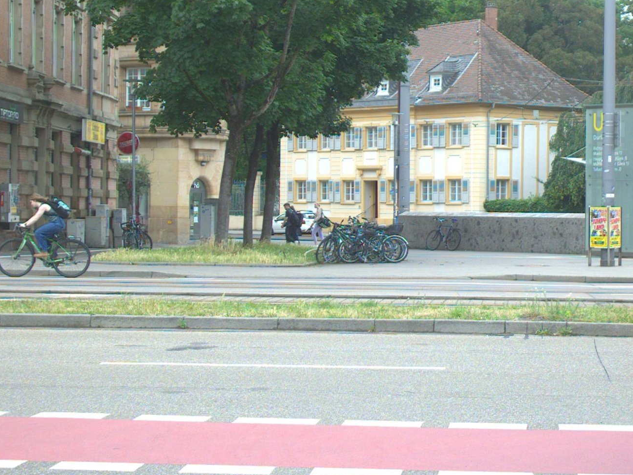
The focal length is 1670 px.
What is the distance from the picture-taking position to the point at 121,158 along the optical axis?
58.5 m

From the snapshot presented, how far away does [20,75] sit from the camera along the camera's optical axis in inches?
1770

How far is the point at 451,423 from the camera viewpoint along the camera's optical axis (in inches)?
432

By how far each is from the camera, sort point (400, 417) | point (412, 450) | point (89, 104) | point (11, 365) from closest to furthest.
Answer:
point (412, 450), point (400, 417), point (11, 365), point (89, 104)

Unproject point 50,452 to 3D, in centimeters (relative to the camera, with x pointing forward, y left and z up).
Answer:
(975, 154, -124)

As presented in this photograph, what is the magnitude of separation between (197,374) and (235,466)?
4350 mm

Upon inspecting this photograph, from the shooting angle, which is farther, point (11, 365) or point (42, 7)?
point (42, 7)

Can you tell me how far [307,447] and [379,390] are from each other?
265 cm

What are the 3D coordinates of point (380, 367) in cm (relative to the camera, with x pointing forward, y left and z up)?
(1414, -54, -109)

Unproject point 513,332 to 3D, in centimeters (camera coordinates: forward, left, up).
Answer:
(1680, -199, -95)

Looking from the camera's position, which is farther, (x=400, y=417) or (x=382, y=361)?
(x=382, y=361)

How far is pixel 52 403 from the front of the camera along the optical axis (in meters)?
11.9

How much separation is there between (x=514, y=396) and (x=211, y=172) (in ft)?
193

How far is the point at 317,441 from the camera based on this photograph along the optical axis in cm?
1019

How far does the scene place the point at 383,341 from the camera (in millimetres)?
16102

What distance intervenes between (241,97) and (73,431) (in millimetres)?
29205

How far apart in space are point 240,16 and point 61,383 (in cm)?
2283

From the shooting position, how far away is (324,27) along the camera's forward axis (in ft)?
127

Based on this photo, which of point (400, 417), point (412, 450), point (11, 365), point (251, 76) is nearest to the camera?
point (412, 450)

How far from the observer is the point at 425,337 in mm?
16633

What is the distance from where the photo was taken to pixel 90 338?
649 inches

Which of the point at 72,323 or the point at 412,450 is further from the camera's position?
the point at 72,323

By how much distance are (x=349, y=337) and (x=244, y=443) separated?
6481 mm
